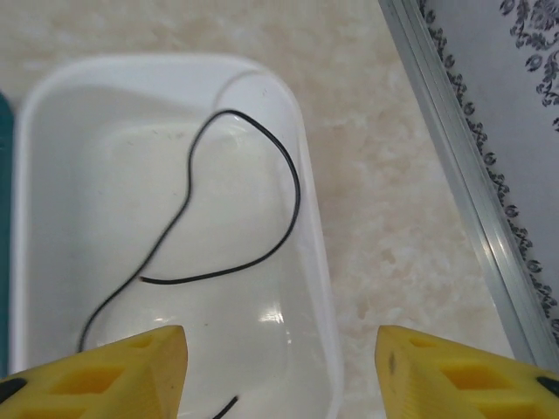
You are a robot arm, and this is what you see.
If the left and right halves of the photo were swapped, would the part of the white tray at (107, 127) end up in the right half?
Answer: yes
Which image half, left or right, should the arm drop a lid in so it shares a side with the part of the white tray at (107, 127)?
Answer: left
